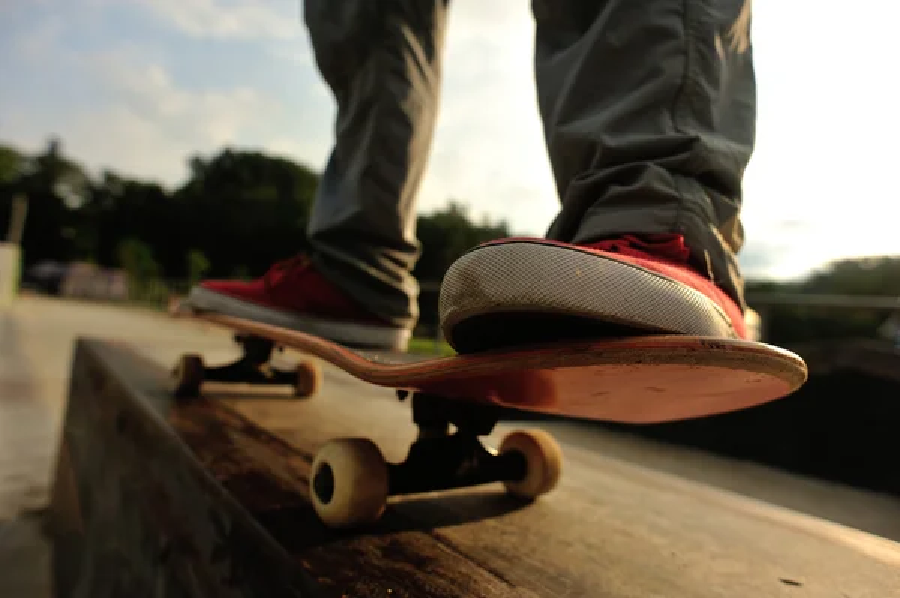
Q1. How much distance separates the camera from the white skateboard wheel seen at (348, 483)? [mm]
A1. 452 mm

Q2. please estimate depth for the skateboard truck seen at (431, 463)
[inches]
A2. 20.6 in

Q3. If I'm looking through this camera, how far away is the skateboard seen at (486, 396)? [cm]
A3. 49.8 cm

